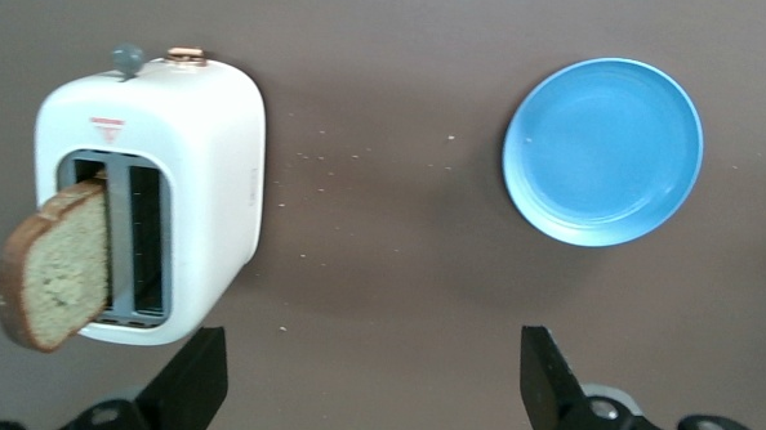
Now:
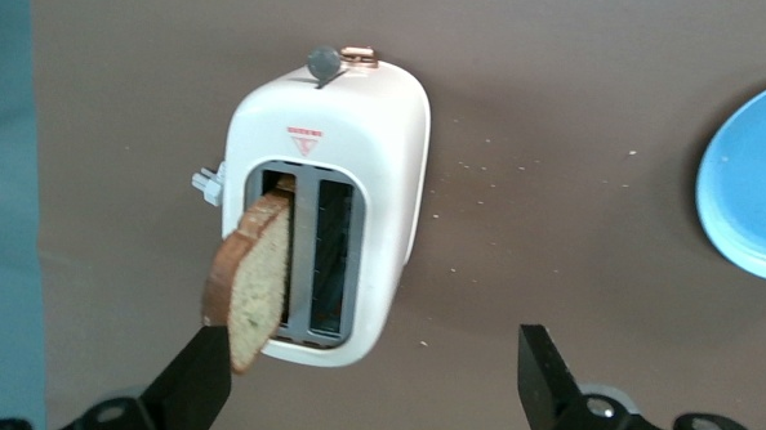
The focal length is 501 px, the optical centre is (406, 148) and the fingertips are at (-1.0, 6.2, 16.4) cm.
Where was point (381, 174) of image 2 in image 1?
[182, 157]
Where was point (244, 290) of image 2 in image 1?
[43, 269]
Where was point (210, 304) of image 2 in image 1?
[3, 282]
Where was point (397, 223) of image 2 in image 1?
[210, 202]
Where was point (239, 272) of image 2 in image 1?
[34, 251]
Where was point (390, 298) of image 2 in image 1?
[215, 276]
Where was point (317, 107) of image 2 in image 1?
[118, 98]
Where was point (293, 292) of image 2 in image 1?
[115, 276]
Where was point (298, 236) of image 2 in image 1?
[114, 220]
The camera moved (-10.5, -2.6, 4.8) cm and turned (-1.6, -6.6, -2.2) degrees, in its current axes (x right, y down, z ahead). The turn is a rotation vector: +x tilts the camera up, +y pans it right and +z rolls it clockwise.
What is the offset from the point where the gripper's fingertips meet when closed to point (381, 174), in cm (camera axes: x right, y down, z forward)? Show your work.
Same point in image 1: (182, 157)
Lens distortion: small
Without the rotation = (182, 157) rotated by (1.6, 6.6, 2.2) degrees = (248, 136)
Parallax in x = 248 - 381 = -133 px
Pixels from centre = 248 - 406 = -158 px
Depth = (focal length × move right - pixels from centre × move ahead) / parallax = (501 × (-10.5) - (-158) × 4.8) / (-133) = (-5260.5 - (-758.4)) / (-133) = -4502.1 / (-133) = 33.9 cm
Right of the camera = (x - centre x) × depth / focal length = (381 - 406) × 33.9 / 501 = -1.7 cm
Down from the camera = (y - centre y) × depth / focal length = (174 - 148) × 33.9 / 501 = 1.8 cm
Offset = (right, down, depth) - fingertips = (-1.7, 1.8, 33.9) - (-1.0, 6.2, 16.4) = (-0.7, -4.4, 17.5) cm
Between the fingers? no
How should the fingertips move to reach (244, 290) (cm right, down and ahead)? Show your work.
Same point in image 1: (43, 269)
Lens distortion: small
Without the rotation = (43, 269) rotated by (1.6, 6.6, 2.2) degrees = (123, 234)
Parallax in x = 123 - 244 = -121 px
Pixels from centre = 123 - 406 = -283 px
Depth = (focal length × move right - pixels from centre × move ahead) / parallax = (501 × (-10.5) - (-283) × 4.8) / (-121) = (-5260.5 - (-1358.4)) / (-121) = -3902.1 / (-121) = 32.2 cm
Right of the camera = (x - centre x) × depth / focal length = (244 - 406) × 32.2 / 501 = -10.4 cm
Down from the camera = (y - centre y) × depth / focal length = (290 - 148) × 32.2 / 501 = 9.1 cm
Offset = (right, down, depth) - fingertips = (-10.4, 9.1, 32.2) - (-1.0, 6.2, 16.4) = (-9.4, 2.9, 15.8) cm
Between the fingers? no
